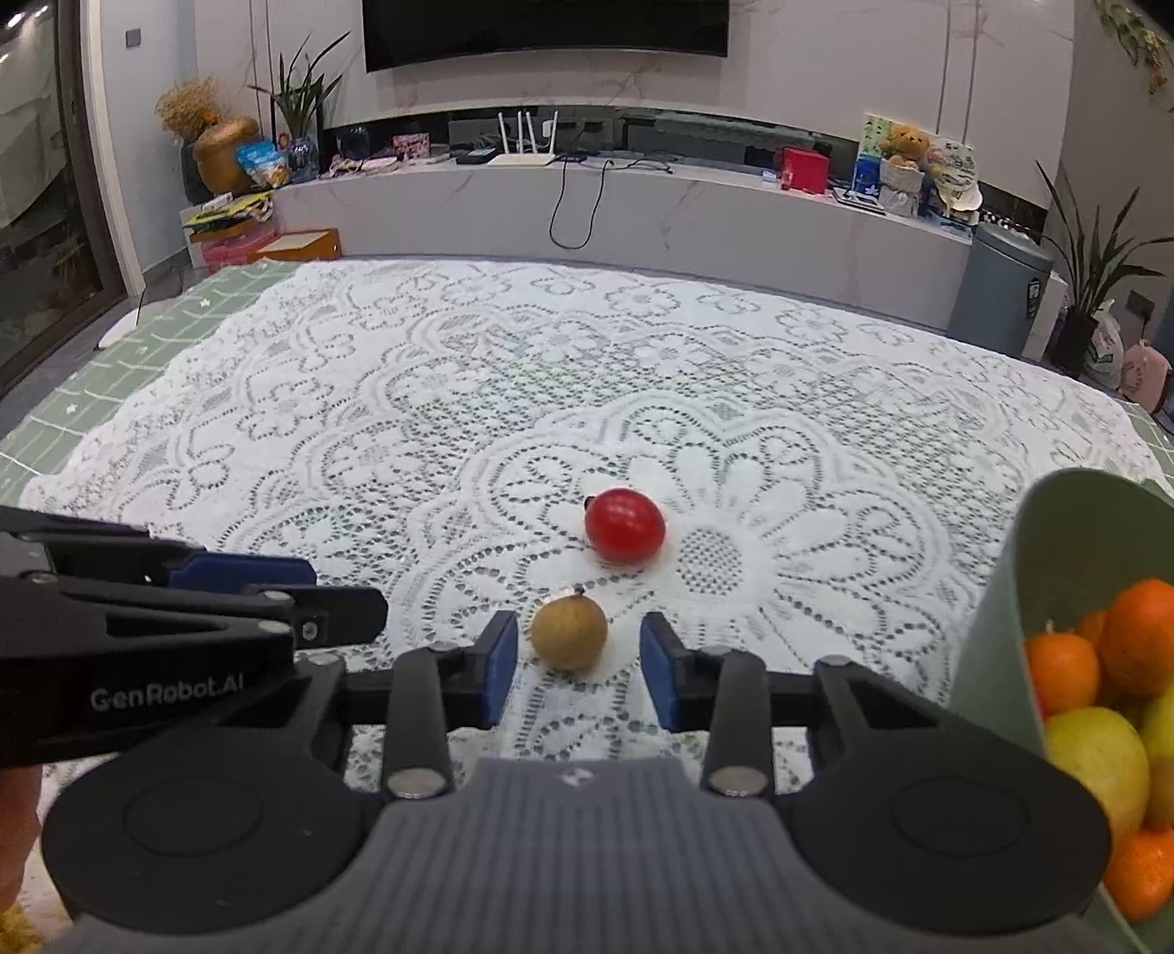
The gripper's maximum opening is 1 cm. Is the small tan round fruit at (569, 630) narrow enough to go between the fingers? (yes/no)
No.
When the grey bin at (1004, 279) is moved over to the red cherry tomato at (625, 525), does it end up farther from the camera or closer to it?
closer
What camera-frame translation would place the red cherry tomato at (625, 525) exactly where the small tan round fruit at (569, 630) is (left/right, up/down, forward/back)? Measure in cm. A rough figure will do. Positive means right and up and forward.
-2, -3, -3
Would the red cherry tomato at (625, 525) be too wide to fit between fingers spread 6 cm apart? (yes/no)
No.
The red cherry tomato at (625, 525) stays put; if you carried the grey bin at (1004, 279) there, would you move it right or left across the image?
left
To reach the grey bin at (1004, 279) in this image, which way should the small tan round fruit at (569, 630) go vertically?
up
